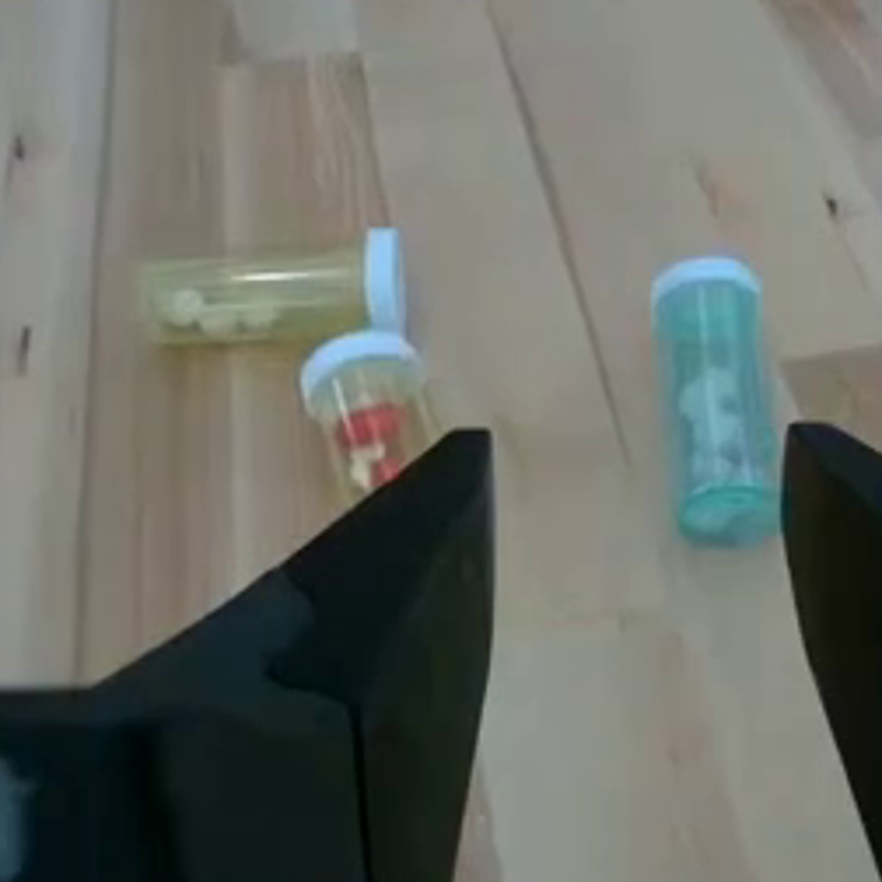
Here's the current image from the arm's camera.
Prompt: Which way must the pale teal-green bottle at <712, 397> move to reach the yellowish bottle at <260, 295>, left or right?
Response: Left.

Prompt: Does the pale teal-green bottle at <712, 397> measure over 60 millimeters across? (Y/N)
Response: N.

